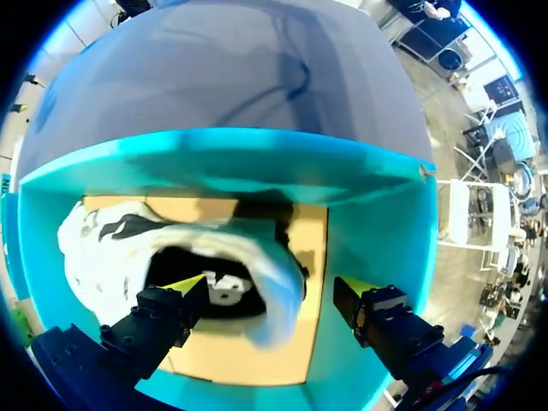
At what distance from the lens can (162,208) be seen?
0.583ft

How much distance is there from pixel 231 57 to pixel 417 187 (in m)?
0.287

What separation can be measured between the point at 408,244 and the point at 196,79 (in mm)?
296

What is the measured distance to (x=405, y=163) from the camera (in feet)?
0.201

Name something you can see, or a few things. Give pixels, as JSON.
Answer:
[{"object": "white shoe", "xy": [107, 248]}]

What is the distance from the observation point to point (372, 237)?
4.42 inches

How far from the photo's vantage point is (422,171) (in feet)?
0.200

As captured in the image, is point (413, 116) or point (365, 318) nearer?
point (365, 318)

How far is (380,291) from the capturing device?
0.073 meters

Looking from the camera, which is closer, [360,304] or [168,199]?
[360,304]

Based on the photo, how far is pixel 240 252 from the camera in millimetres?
101

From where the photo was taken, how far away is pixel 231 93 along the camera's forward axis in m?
0.195

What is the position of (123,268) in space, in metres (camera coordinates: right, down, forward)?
(-0.091, 0.036, 0.078)

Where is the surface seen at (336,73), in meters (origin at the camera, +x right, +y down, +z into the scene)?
(0.101, -0.215, 0.212)

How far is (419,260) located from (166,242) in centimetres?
14.2

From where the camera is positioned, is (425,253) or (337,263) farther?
(337,263)

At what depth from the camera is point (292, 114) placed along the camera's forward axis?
0.659 ft

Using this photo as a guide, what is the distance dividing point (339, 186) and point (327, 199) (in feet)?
0.175
